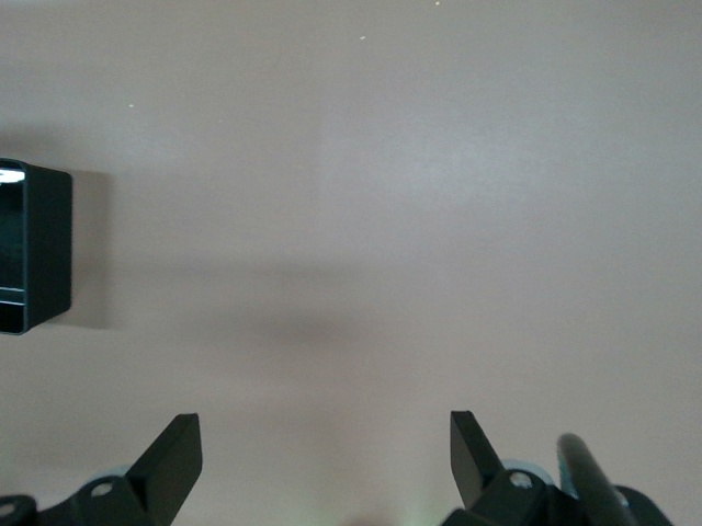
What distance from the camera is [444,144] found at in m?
0.618

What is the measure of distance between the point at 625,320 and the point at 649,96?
324mm

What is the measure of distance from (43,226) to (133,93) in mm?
234

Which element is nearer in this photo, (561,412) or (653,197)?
(653,197)

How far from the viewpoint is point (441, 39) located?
0.597m

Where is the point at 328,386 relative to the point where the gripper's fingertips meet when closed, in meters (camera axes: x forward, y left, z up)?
(0.519, 0.030, -0.136)

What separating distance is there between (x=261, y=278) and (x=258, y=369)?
150 millimetres

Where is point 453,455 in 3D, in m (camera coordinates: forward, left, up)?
(0.160, -0.038, -0.072)

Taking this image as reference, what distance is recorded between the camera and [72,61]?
24.99 inches

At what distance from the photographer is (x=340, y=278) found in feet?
2.155

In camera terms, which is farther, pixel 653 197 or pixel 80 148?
pixel 80 148

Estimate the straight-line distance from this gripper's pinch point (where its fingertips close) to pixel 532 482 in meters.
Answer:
0.079

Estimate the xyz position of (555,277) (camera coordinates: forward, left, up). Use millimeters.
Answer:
(635, -303, -20)

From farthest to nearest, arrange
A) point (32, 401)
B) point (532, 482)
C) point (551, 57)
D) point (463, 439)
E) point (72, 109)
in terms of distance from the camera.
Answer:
point (32, 401)
point (72, 109)
point (551, 57)
point (463, 439)
point (532, 482)

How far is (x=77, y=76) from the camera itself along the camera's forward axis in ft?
2.092

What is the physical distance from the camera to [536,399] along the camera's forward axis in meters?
0.664

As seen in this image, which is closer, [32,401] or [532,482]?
[532,482]

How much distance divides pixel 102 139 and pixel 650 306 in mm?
873

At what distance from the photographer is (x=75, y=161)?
657 mm

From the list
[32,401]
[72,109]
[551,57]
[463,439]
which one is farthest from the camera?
[32,401]

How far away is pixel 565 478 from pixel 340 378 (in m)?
0.575

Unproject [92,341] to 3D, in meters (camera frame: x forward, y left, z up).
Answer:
(0.699, 0.433, -0.127)

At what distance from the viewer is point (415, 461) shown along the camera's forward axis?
693 millimetres

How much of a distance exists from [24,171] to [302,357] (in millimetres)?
463

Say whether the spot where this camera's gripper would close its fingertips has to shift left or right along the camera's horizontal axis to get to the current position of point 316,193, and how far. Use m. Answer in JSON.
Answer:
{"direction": "left", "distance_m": 0.045}

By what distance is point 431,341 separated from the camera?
0.662 meters

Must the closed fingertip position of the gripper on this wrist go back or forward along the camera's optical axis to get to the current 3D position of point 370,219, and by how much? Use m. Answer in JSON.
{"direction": "forward", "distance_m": 0.477}
